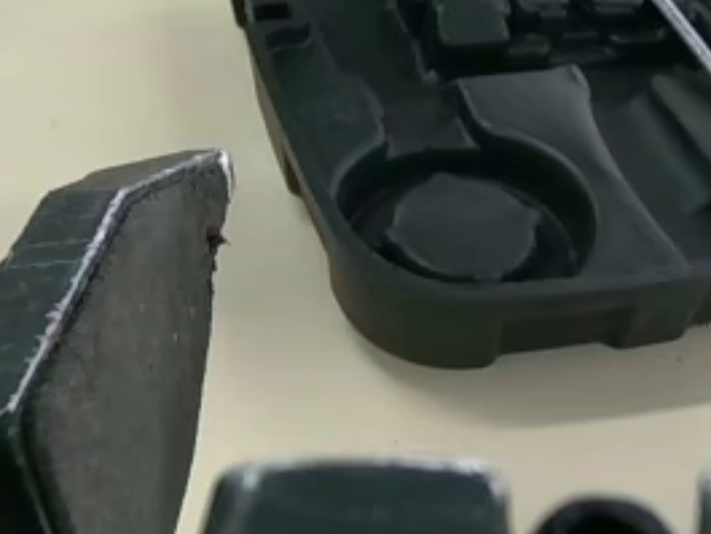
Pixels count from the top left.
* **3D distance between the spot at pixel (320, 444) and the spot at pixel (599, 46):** 14.4 centimeters.
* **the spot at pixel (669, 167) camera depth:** 26.3 centimeters.
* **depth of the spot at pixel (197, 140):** 29.4 centimeters.
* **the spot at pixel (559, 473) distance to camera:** 22.0 centimeters.
